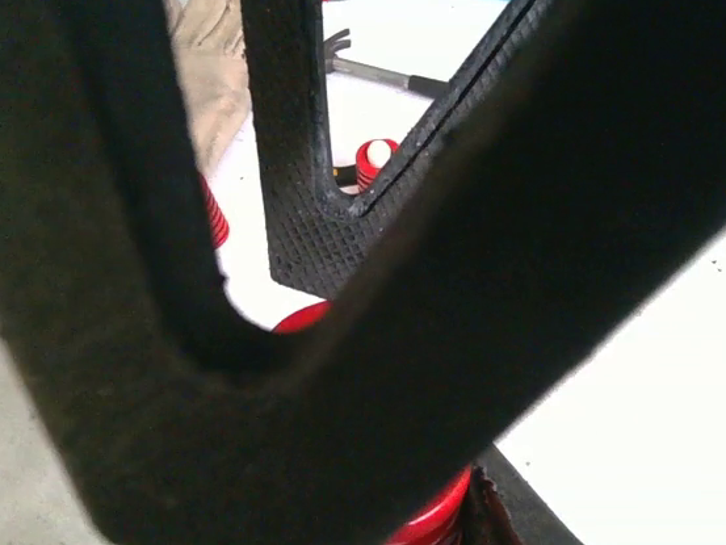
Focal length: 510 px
In this photo, of the point at (1, 461) and the point at (500, 472), the more distant one is the point at (1, 461).
The range from the camera to the point at (9, 397) is 327 mm.
Of the point at (222, 3) and the point at (244, 196), nearest the camera position is the point at (244, 196).
The point at (454, 51) appears at a camera distance of 442 mm.
The camera is separated from the point at (720, 470) by 281 mm.
